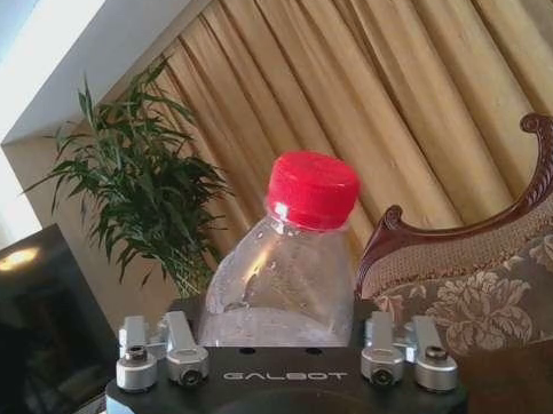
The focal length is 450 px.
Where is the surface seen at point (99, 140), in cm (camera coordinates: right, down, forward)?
(-87.9, -33.3, 216.2)

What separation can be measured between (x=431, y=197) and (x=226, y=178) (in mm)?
1216

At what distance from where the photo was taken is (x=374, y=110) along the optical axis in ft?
7.365

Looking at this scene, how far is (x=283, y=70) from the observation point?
96.21 inches

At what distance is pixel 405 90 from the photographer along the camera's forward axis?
7.163 ft

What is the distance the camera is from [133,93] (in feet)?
7.102

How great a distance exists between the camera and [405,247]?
69.38 inches

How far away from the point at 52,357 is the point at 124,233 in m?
0.754

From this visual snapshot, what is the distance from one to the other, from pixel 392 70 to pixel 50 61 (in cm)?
168.3

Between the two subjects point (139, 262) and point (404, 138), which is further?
point (139, 262)

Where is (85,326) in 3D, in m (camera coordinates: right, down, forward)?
(-1.019, 0.638, 2.322)

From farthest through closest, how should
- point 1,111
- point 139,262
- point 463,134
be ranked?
point 139,262 → point 1,111 → point 463,134

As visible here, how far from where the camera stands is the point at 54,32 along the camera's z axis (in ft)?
6.857

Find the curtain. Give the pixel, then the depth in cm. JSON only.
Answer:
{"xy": [436, 87], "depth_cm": 210.1}

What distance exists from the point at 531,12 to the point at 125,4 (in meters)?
1.735

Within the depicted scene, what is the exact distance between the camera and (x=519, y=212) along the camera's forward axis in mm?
1563

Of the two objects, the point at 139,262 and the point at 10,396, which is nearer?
the point at 10,396

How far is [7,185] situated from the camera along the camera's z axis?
2622mm
